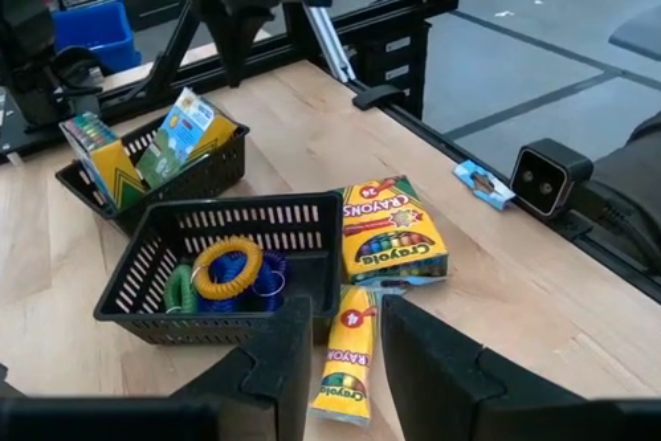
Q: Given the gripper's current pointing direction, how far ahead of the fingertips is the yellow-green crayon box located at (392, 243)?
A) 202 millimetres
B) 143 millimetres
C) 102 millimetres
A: A) 202 millimetres
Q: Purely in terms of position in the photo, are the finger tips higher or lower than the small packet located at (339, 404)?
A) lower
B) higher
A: B) higher
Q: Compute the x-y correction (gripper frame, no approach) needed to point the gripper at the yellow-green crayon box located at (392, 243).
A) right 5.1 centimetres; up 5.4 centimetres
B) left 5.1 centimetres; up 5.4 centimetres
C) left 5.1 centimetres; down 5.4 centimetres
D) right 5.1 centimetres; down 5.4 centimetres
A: D) right 5.1 centimetres; down 5.4 centimetres
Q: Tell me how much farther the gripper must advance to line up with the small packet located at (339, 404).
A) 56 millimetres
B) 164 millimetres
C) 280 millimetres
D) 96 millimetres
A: D) 96 millimetres
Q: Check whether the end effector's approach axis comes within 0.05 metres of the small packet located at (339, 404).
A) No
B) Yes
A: A) No
